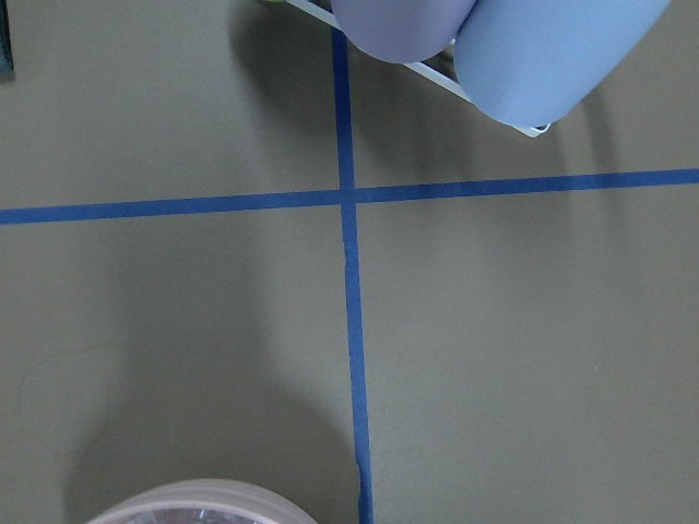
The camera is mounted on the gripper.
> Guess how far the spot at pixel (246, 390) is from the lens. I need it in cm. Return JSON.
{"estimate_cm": 34.2}
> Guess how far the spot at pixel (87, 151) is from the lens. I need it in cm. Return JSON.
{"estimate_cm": 33.6}
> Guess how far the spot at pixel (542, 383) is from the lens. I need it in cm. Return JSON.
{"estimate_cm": 34.6}
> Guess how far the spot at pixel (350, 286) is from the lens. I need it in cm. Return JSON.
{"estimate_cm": 34.2}
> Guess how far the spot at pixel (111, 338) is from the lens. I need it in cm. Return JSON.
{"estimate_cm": 33.9}
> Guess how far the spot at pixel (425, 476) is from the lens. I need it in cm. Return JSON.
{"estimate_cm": 34.6}
